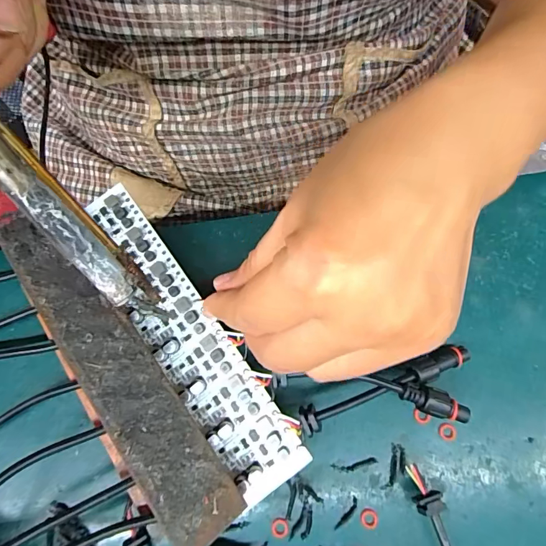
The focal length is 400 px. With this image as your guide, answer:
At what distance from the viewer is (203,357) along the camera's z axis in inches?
7.94

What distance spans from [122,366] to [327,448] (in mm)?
112

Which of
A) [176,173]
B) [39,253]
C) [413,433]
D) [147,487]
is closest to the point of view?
[147,487]

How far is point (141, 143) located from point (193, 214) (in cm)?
7.7

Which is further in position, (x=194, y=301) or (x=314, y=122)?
(x=314, y=122)

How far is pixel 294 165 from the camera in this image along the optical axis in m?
0.31

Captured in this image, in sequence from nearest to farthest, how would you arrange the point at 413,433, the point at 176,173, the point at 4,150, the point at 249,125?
the point at 4,150
the point at 413,433
the point at 249,125
the point at 176,173

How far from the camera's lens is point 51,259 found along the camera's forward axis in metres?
0.19

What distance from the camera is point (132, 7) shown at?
0.20 meters

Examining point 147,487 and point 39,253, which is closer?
point 147,487

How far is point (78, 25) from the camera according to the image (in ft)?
0.71

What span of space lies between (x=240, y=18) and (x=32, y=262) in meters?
0.17

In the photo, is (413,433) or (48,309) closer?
(48,309)

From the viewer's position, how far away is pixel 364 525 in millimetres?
206

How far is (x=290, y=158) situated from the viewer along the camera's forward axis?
0.986ft

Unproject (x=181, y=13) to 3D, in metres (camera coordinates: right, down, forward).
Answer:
(-0.051, -0.143, 0.206)

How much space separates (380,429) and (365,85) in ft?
0.72

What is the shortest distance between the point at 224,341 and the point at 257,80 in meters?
0.17

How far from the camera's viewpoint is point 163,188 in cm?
32.8

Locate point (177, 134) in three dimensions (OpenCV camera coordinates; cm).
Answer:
(-6.8, -9.9, 27.3)

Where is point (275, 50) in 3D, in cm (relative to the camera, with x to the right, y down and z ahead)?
(0.1, -14.3, 24.3)

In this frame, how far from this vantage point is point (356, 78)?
0.26 metres

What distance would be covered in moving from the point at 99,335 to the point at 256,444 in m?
0.09
